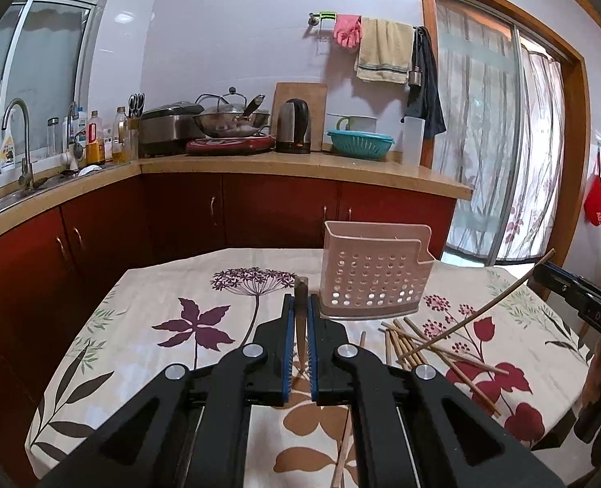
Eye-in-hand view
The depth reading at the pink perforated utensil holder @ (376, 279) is 36.0 cm.
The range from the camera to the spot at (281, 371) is 6.9 cm.
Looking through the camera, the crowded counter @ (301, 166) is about 67.0 cm away.
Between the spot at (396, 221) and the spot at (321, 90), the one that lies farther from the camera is the spot at (321, 90).
